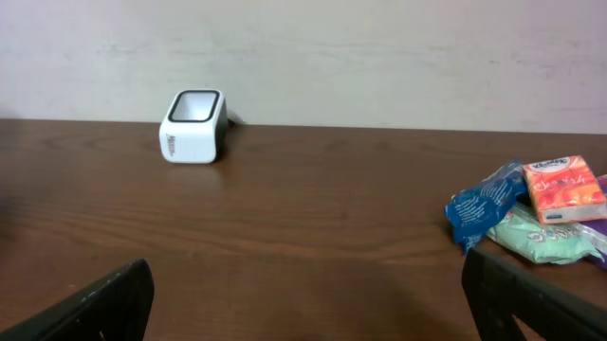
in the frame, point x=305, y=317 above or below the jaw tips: below
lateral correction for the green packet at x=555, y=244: right
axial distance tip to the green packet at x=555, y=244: 16.8 centimeters
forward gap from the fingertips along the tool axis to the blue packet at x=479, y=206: 20.1 centimeters
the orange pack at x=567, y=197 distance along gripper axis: 20.4 centimeters
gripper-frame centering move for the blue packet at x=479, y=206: 18.3 centimeters to the right; 9.6 centimeters down
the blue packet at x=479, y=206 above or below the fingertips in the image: above
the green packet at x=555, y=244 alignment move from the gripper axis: 24.6 centimeters to the right; 11.8 centimeters down
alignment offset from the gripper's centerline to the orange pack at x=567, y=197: 27.4 centimeters to the right; 8.6 centimeters down
